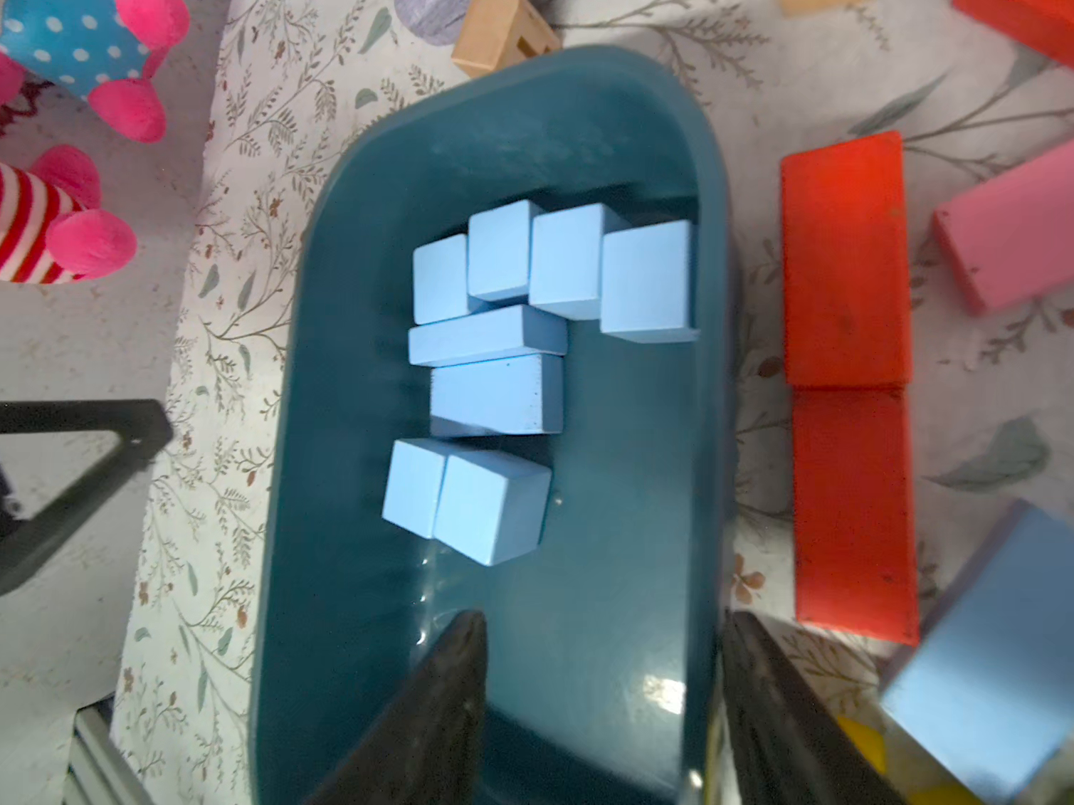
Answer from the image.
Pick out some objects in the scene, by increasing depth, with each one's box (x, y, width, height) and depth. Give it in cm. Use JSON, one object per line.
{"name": "wooden block", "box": [781, 132, 131, 257], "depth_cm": 12.2}
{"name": "wooden block", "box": [792, 389, 126, 255], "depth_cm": 12.8}
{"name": "light blue block", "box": [600, 221, 98, 122], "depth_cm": 14.4}
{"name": "light blue block", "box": [529, 204, 99, 116], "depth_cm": 16.0}
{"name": "light blue block", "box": [435, 451, 117, 115], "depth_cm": 16.8}
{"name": "light blue block", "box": [409, 305, 158, 62], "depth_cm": 17.2}
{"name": "light blue block", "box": [467, 201, 76, 101], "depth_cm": 17.2}
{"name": "teal plastic bin", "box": [250, 47, 486, 758], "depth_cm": 17.4}
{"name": "light blue block", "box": [431, 354, 133, 83], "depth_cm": 17.8}
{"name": "light blue block", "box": [382, 438, 81, 100], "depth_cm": 18.6}
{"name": "light blue block", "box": [413, 233, 77, 92], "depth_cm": 18.8}

